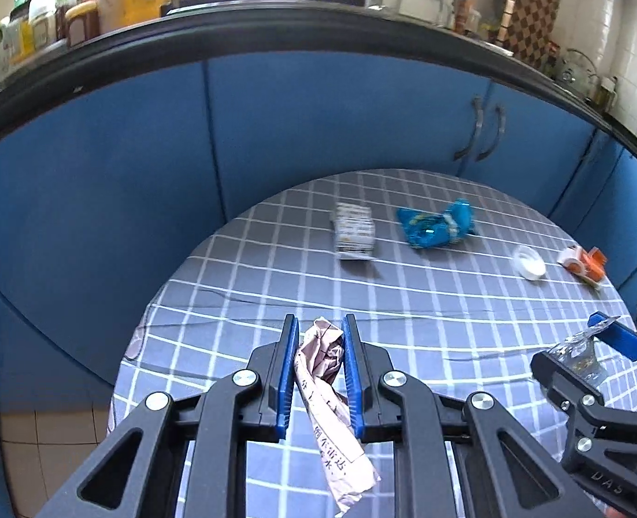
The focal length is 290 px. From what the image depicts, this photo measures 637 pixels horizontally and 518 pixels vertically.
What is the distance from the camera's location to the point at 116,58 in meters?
0.137

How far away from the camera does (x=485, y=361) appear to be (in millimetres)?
179

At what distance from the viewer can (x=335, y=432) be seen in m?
0.077

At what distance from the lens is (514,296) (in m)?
0.220

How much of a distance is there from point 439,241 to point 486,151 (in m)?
0.279

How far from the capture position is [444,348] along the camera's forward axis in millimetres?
185

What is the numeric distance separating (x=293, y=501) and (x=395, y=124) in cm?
35.6

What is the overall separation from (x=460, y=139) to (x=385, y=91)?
0.533 ft

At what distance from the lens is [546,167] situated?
537 mm

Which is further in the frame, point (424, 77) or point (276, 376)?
point (424, 77)

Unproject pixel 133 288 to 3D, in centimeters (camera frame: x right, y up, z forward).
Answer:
(-23.7, -3.8, 31.2)

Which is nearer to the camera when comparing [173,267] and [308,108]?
[308,108]

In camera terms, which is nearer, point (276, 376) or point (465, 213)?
point (276, 376)

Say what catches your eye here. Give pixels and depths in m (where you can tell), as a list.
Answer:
- checked worktop [413,294]: 0.214 m
- crumpled pink paper wrapper [330,391]

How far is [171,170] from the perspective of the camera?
0.770 ft

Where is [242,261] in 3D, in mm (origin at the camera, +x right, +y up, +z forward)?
(-60, -2, 221)

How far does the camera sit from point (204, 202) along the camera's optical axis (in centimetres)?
27.7
